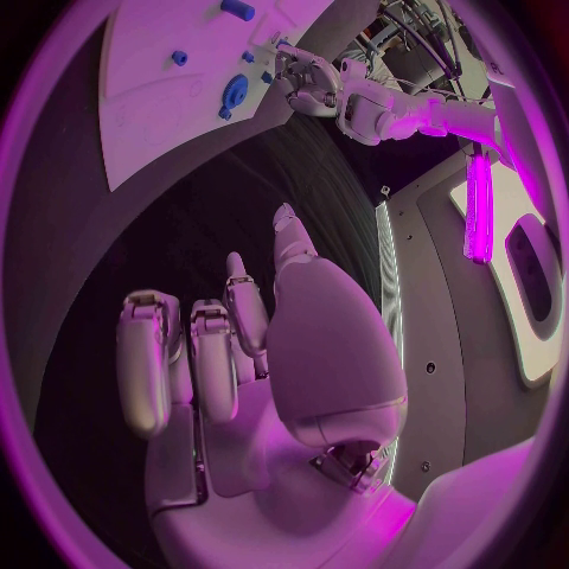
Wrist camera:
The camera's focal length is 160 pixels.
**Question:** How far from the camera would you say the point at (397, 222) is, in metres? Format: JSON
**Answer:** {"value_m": 2.022}

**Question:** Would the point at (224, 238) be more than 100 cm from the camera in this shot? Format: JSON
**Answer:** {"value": false}

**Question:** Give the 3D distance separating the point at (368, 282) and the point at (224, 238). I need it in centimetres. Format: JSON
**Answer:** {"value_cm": 134.5}

